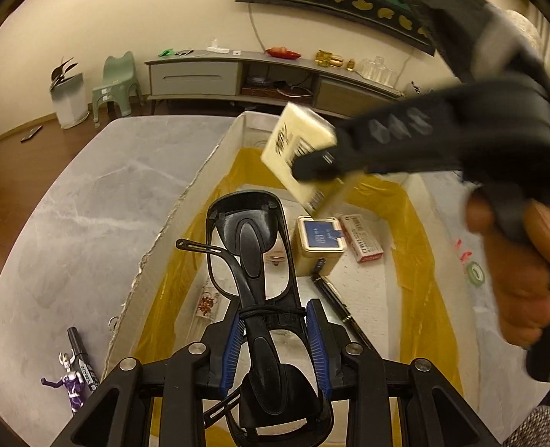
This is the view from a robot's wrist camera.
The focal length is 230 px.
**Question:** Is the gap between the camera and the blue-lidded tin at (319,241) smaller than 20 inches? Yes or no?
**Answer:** yes

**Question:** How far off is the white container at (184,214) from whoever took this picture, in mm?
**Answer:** Roughly 156 millimeters from the viewpoint.

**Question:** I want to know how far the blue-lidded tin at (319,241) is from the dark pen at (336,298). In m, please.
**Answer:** Around 0.067 meters.

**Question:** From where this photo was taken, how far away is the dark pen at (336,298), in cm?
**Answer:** Somewhere near 24.1 centimeters.

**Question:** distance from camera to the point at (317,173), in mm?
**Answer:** It's 138 millimeters away.

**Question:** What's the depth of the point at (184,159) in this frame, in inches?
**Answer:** Looks like 14.9 inches.

